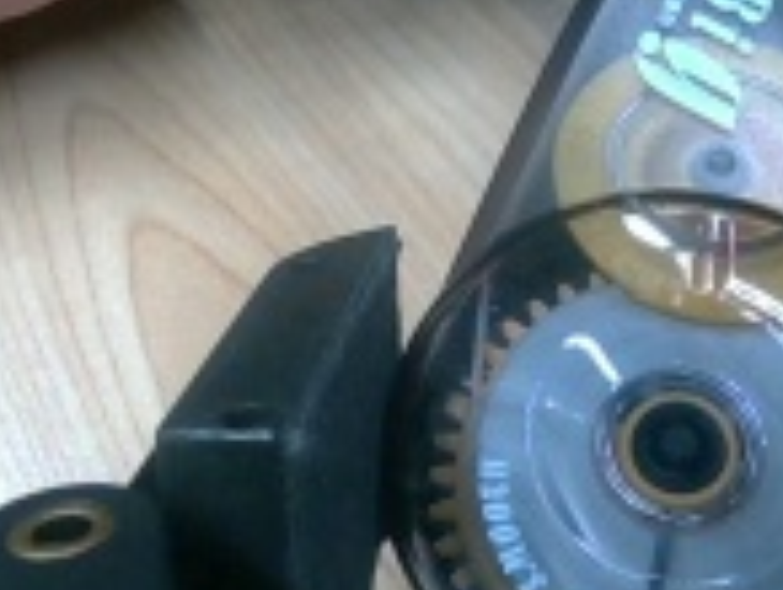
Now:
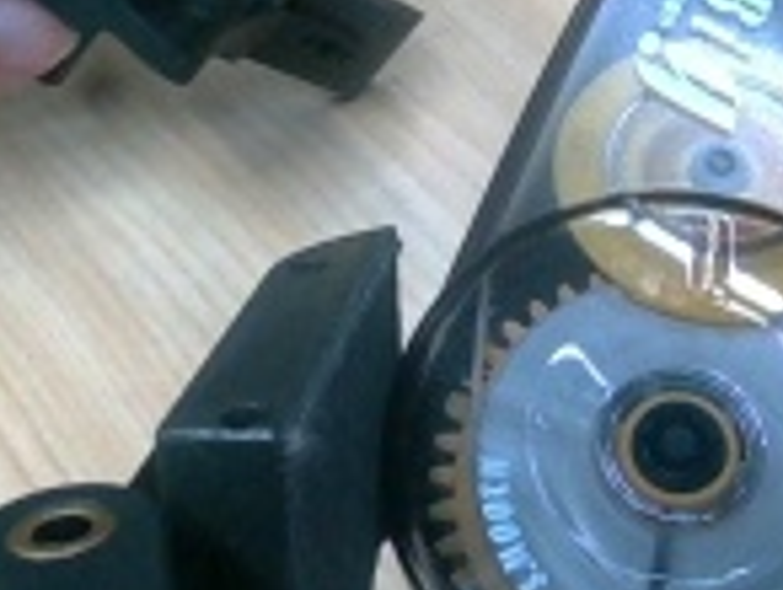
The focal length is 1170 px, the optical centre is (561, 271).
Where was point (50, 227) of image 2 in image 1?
[351, 117]
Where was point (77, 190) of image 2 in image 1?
[378, 75]
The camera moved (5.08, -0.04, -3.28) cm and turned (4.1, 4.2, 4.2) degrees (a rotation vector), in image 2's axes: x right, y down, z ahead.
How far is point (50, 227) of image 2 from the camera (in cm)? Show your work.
In image 1: (351, 117)
Lens distortion: small
Without the rotation = (351, 117) rotated by (-4.1, -4.2, -4.2) degrees = (255, 219)
Disparity in x = 255 − 50 = 205 px
Pixels from centre = 255 − 561 = -306 px
Depth = (focal length × move right − pixels from centre × move ahead) / disparity = (1170 × 5.08 − (-306) × (-3.28)) / 205 = (5943.6 − 1003.68) / 205 = 4939.92 / 205 = 24.1 cm
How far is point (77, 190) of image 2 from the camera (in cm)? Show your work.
In image 1: (378, 75)
Lens distortion: small
Without the rotation = (378, 75) rotated by (-4.1, -4.2, -4.2) degrees = (280, 175)
Disparity in x = 280 − 77 = 203 px
Pixels from centre = 280 − 561 = -281 px
Depth = (focal length × move right − pixels from centre × move ahead) / disparity = (1170 × 5.08 − (-281) × (-3.28)) / 203 = (5943.6 − 921.68) / 203 = 5021.92 / 203 = 24.7 cm
